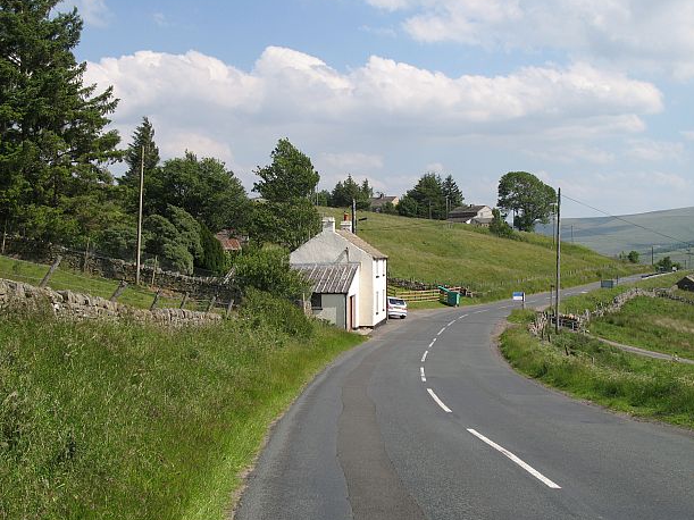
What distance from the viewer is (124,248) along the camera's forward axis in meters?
45.6

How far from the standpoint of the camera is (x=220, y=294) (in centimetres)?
3557

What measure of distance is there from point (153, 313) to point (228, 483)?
12.3m

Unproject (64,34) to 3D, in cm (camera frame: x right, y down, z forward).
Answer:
(-1450, -1156, 3459)

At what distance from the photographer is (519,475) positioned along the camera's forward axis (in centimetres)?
895

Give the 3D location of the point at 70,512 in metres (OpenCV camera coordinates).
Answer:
(-2.58, 2.36, 6.30)

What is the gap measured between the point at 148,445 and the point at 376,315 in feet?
135

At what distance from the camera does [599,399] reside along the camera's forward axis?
58.4 ft

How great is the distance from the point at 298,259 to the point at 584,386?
30115mm

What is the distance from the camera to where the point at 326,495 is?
324 inches

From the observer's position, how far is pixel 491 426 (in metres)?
13.5

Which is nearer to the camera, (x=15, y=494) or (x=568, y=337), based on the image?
(x=15, y=494)

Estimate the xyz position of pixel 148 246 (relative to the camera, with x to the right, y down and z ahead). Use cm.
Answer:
(-1418, -93, 4816)

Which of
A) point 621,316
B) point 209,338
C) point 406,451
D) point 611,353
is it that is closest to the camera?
point 406,451

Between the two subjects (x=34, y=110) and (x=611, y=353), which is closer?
(x=34, y=110)

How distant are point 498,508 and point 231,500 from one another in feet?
10.4

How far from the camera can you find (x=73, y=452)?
771 cm

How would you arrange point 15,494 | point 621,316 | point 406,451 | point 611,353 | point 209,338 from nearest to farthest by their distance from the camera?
point 15,494, point 406,451, point 209,338, point 611,353, point 621,316

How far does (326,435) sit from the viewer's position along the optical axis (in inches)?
497

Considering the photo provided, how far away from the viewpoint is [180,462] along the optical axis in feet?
28.5

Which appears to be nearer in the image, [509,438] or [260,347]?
[509,438]

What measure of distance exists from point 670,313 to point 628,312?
6887 millimetres

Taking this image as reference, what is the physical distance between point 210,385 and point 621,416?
29.3 ft
